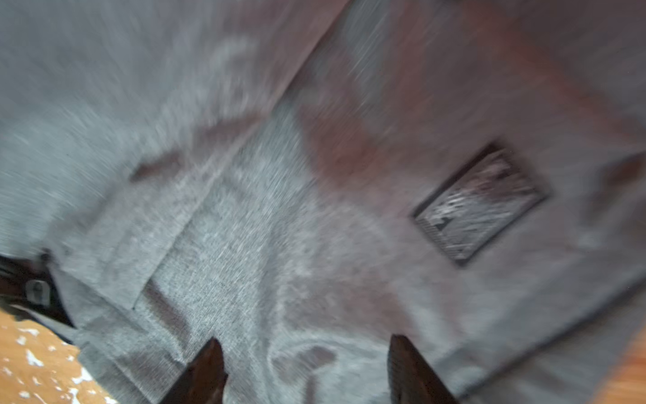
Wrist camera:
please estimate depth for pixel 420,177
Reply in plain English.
The z-distance from the camera to pixel 420,177 is 5.1 inches.

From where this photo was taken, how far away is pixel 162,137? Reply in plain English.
Pixel 162,137 appears at a camera distance of 5.0 inches.

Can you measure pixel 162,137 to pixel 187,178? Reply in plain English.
The distance of pixel 162,137 from pixel 187,178 is about 0.8 inches.

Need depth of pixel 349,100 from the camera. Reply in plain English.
Relative to the camera, pixel 349,100 sits at a depth of 4.9 inches.

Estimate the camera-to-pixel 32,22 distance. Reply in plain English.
Pixel 32,22 appears at a camera distance of 4.8 inches.

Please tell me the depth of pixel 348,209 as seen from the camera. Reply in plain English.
Seen from the camera, pixel 348,209 lies at a depth of 5.4 inches.

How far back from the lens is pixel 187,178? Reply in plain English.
The depth of pixel 187,178 is 5.2 inches.

